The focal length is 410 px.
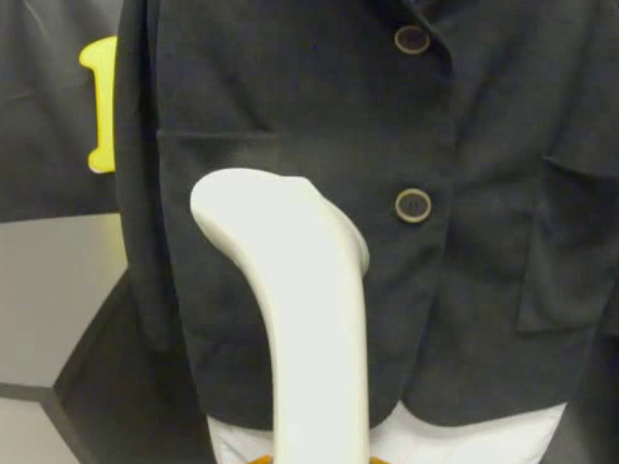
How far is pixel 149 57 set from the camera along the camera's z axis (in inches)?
9.54

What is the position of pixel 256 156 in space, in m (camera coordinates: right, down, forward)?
(-0.032, -0.053, 0.244)

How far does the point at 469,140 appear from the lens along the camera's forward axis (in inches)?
9.73

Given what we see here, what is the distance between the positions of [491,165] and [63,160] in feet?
2.404

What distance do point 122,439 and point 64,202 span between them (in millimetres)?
619

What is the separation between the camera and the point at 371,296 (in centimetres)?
26.5

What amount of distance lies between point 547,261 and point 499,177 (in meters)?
0.081

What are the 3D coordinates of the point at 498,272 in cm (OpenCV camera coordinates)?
(13.3, 2.9, 26.4)

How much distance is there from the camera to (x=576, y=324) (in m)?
0.268

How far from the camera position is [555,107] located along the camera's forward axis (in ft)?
0.791

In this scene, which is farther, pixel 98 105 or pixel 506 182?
pixel 98 105

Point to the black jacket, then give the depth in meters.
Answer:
(293,68), 0.231 meters

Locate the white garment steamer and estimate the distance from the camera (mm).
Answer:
(306,344), 122 mm

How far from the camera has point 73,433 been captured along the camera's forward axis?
187 mm

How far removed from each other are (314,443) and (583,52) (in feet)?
1.114

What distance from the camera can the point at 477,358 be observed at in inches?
10.88

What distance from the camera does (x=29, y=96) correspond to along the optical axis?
0.609m

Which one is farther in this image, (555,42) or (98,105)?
(98,105)
